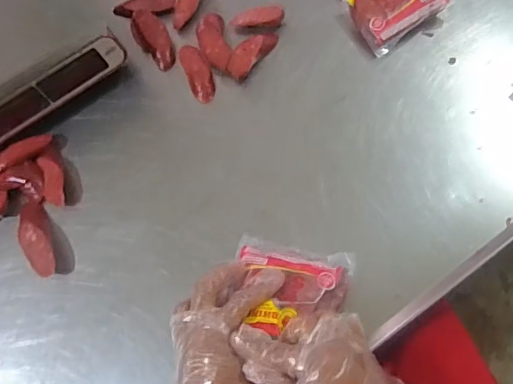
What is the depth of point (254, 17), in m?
0.752
